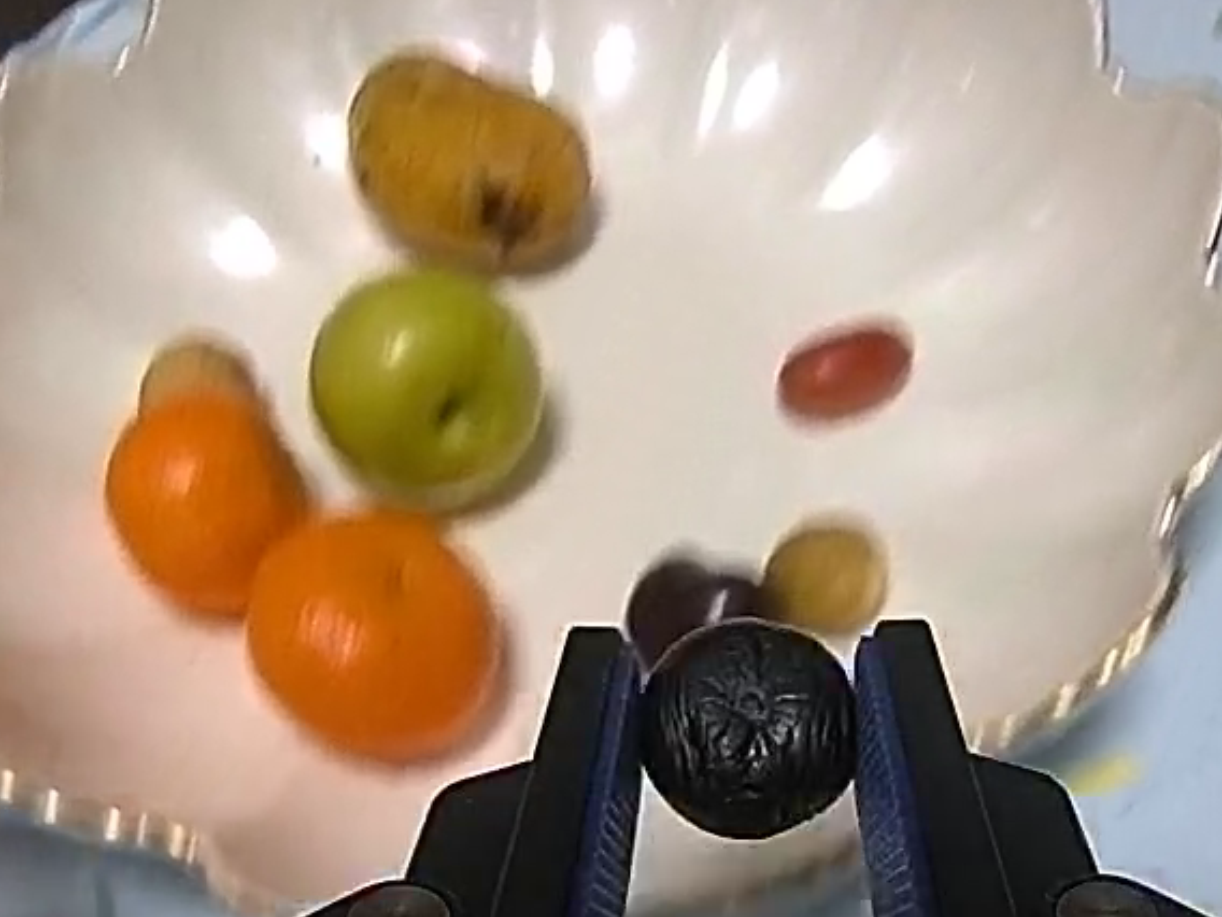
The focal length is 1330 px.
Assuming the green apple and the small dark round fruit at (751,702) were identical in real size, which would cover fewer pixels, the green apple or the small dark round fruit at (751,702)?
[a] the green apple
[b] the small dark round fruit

a

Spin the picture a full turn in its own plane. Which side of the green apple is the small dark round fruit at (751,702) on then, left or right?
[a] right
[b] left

a

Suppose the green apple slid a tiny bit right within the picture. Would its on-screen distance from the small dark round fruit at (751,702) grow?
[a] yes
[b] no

b

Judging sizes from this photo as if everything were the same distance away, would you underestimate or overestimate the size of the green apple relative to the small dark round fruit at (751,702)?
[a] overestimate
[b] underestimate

b

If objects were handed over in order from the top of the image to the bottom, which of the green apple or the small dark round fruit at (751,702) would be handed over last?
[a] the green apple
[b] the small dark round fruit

b

